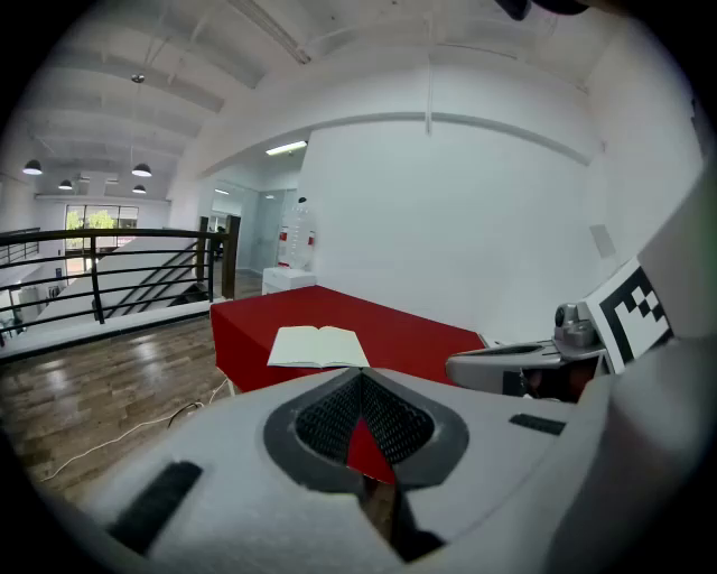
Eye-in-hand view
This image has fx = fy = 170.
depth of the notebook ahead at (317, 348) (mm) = 520
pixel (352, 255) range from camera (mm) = 1201
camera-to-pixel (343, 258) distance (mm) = 1232
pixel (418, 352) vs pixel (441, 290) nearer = pixel (418, 352)
